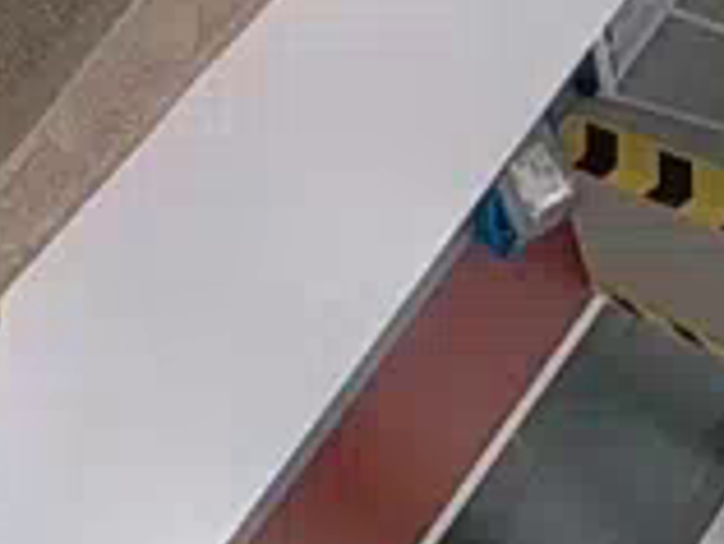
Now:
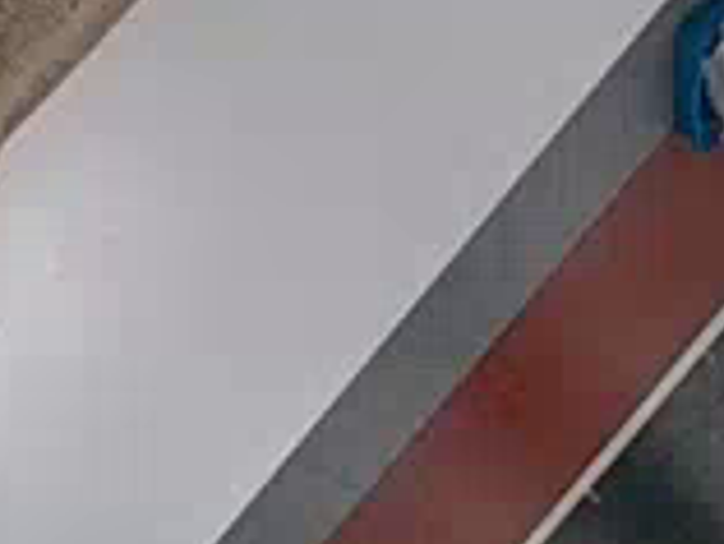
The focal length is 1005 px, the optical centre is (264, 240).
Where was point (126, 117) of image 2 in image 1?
[96, 345]
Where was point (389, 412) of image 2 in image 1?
hidden
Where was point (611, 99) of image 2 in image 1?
hidden
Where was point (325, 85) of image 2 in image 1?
[234, 303]
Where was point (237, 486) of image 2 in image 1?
out of view
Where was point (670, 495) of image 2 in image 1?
out of view
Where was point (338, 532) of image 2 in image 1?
out of view
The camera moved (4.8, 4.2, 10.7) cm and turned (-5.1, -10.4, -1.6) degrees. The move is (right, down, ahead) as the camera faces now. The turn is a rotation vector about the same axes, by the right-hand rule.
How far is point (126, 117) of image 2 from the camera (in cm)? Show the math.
Match in image 1: (96, 345)
Lens distortion: small
Without the rotation = (96, 345) rotated by (5.1, 10.4, 1.6) degrees = (279, 252)
Shift in x = 279 - 126 = 153 px
Pixels from centre = 279 - 264 = 15 px
Depth = (focal length · move right - pixels from centre · move ahead) / shift = (1005 · 4.8 - 15 · 10.7) / 153 = (4824 - 160.5) / 153 = 4663.5 / 153 = 30.5 cm
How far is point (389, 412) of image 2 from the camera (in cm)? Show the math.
Match in image 1: hidden, so can't triangulate
Depth by eye ≈ 200.5 cm
